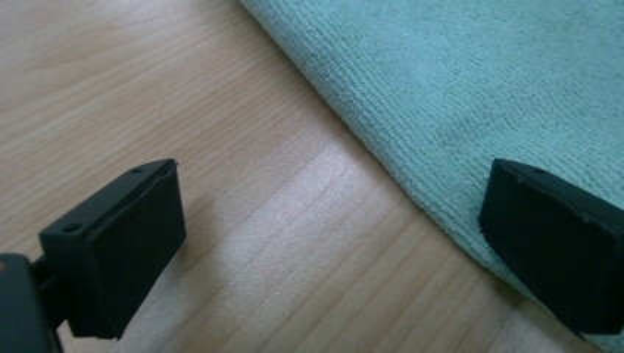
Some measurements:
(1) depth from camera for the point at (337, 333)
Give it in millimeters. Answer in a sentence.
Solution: That's 89 mm.
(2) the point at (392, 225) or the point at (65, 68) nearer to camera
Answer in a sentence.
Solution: The point at (392, 225) sits closer.
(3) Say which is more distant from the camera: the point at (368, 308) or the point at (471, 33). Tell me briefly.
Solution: Probably the point at (471, 33).
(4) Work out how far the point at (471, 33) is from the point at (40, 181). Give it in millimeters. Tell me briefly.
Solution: approx 163 mm
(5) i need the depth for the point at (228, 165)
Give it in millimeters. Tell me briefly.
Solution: 109 mm from the camera.
